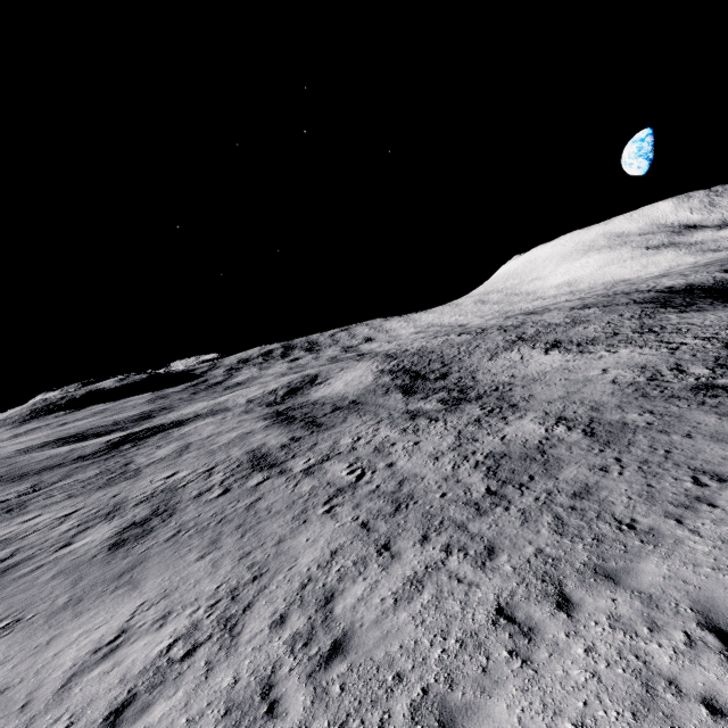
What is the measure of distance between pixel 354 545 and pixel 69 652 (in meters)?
7.28

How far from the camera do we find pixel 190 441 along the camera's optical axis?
1382 inches

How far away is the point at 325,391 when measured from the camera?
169 feet

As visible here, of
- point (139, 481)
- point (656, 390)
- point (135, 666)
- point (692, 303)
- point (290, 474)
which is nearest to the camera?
point (135, 666)

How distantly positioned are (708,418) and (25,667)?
2363 centimetres

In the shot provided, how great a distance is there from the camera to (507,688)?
5.03 metres

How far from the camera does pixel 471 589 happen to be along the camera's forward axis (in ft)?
24.2

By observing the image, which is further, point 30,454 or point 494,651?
point 30,454

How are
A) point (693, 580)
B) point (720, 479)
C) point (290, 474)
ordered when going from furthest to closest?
point (290, 474)
point (720, 479)
point (693, 580)

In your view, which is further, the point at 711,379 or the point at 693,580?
the point at 711,379

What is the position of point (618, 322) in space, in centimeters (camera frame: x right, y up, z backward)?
(3518, 575, -5038)

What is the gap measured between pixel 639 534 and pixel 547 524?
1904mm

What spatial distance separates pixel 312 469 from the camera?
1978 centimetres

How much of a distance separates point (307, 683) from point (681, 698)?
5175mm

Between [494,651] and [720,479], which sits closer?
[494,651]

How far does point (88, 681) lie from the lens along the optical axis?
7.57 meters

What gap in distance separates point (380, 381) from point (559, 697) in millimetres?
42981

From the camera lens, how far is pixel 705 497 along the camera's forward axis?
29.1ft

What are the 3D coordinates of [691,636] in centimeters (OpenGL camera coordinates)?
(457, -380, -508)

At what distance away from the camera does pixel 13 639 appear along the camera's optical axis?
1017 cm

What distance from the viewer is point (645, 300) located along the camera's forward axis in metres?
63.0

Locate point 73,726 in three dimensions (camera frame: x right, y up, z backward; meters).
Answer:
(-5.18, -6.45, -6.48)

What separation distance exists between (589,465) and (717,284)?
8181 centimetres
